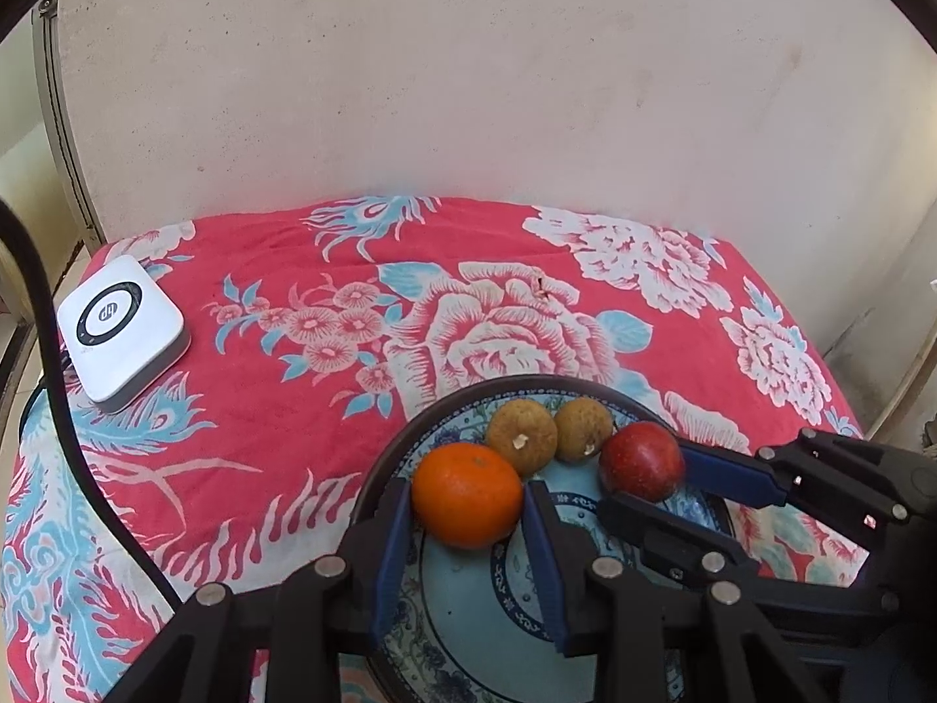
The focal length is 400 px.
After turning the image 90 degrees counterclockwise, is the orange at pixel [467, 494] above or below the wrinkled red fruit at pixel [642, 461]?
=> below
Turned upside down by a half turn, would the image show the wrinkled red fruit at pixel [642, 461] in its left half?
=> yes
